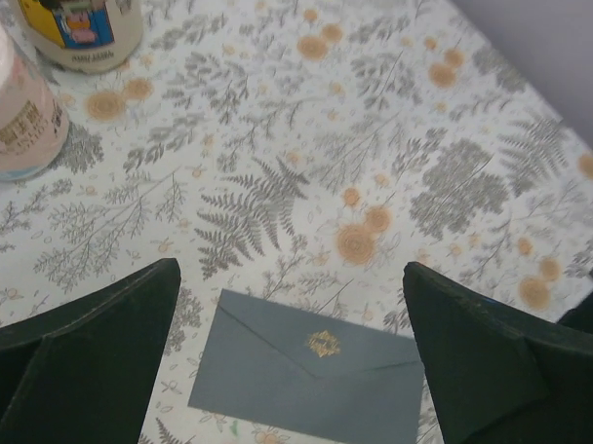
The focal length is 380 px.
1. How far into the scene is the gold seal at [323, 344], counting from the camera? Roughly is fine. Don't use digits.
Thirty-eight centimetres
2. Depth to pixel [10, 321], please. Roughly is fine. Don't use digits.
Thirty-three centimetres
3. what's the gap in depth from pixel [330, 425] to pixel [473, 240]
Roughly is fine. Don't use digits.
Nine centimetres
4. Any idea how far the gold seal at [323, 344] is from pixel [117, 125]? Roughly is fine. Don't use digits.
Thirty-two centimetres
5. distance from camera to pixel [488, 291]? Roughly is fine. Don't use digits.
Forty-three centimetres
6. distance from camera to pixel [117, 125]? Roughly is fine. Don't use digits.
Forty-one centimetres
7. From the camera, how far is pixel [275, 346]? Roughly is fine. Don't use digits.
Thirty-seven centimetres
8. Could you estimate how far pixel [304, 311] is from the camera? Roughly is fine. Don't use digits.
Thirty-eight centimetres
